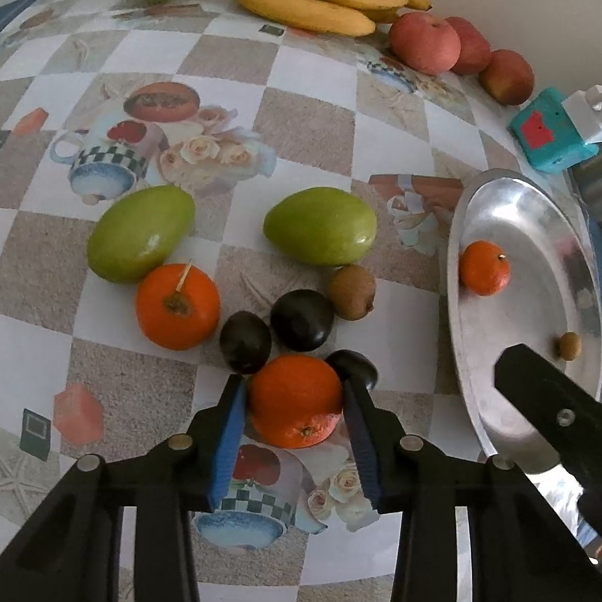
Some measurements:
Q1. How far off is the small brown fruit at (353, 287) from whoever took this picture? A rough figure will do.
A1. 6 inches

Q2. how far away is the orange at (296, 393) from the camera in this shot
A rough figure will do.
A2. 4 inches

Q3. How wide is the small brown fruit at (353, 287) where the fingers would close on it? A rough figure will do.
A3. 1 inch

